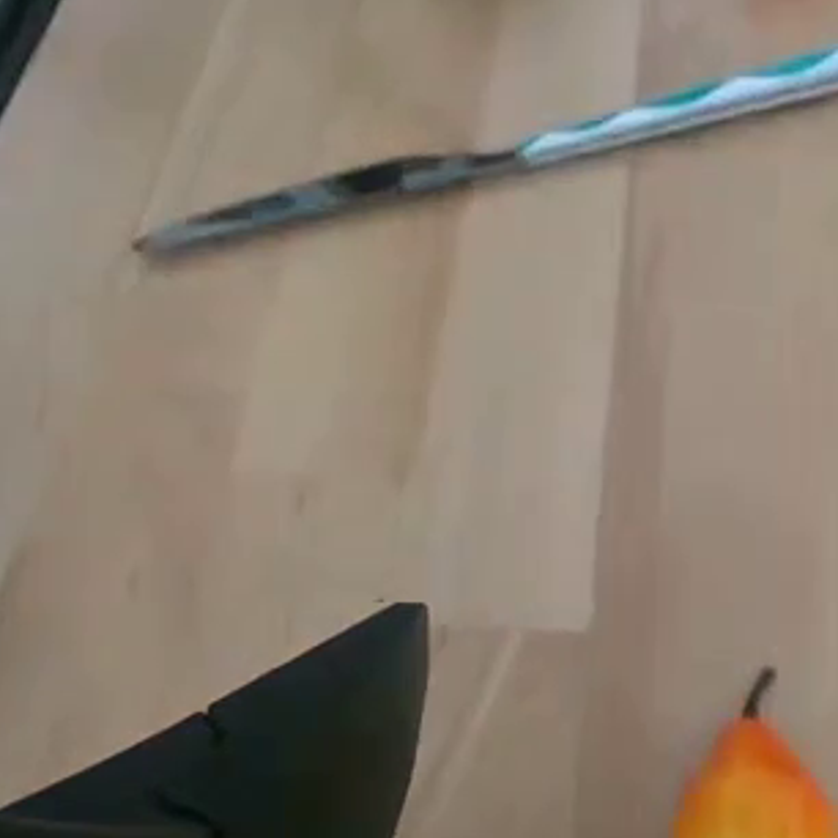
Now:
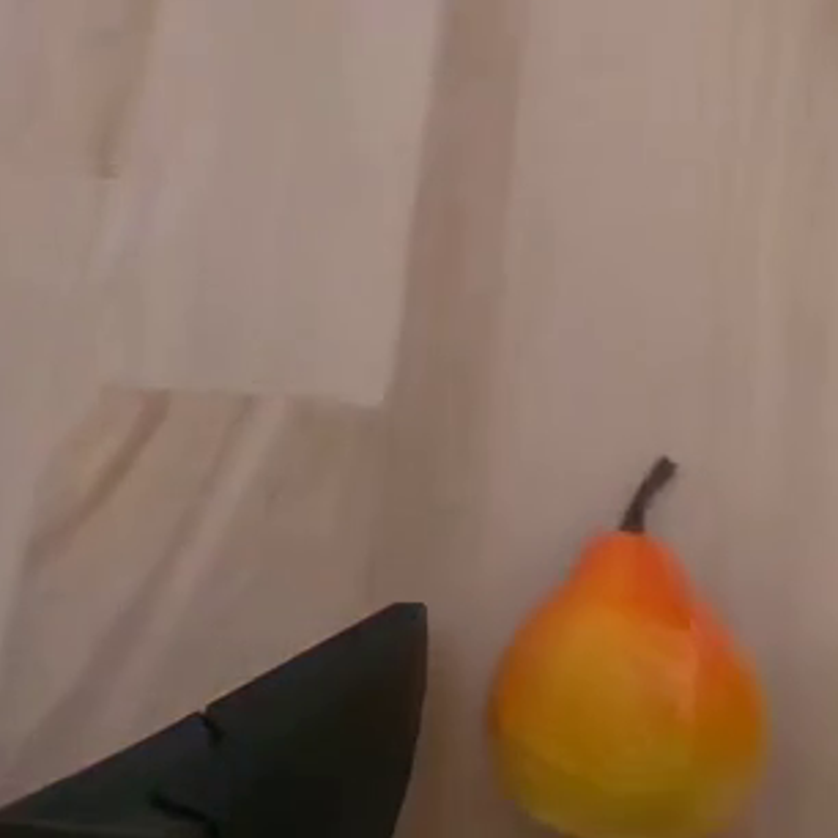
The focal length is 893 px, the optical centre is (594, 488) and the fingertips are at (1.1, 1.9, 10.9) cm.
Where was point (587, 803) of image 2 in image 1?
out of view
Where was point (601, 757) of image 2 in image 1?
out of view
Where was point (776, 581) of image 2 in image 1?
out of view
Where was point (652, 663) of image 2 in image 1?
[770, 799]
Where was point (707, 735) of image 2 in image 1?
out of view
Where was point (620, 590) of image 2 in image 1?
[746, 755]
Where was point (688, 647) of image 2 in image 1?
[794, 788]
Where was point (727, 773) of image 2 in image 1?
out of view
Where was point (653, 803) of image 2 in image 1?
out of view
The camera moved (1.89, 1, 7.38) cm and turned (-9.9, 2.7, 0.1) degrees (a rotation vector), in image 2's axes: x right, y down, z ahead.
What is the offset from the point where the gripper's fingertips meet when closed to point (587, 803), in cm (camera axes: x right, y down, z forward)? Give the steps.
Same point in image 1: out of view, so can't triangulate
Depth ~ 9.4 cm
Right of the camera = (x - centre x) * depth / focal length = (587 - 594) * 9.4 / 893 = -0.1 cm
Down from the camera = (y - centre y) * depth / focal length = (803 - 488) * 9.4 / 893 = 3.3 cm
Offset = (right, down, depth) - fingertips = (-0.1, 3.3, 9.4) - (1.1, 1.9, 10.9) = (-1.2, 1.4, -1.5) cm
Would the fingertips close on that exact spot? yes
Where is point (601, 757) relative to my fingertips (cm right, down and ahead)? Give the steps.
Same point in image 1: out of view, so can't triangulate
Depth ~ 9.2 cm
Right of the camera = (x - centre x) * depth / focal length = (601 - 594) * 9.2 / 893 = 0.1 cm
Down from the camera = (y - centre y) * depth / focal length = (757 - 488) * 9.2 / 893 = 2.8 cm
Offset = (right, down, depth) - fingertips = (0.1, 2.8, 9.2) - (1.1, 1.9, 10.9) = (-1.0, 0.9, -1.7) cm
Would the fingertips close on that exact spot? yes
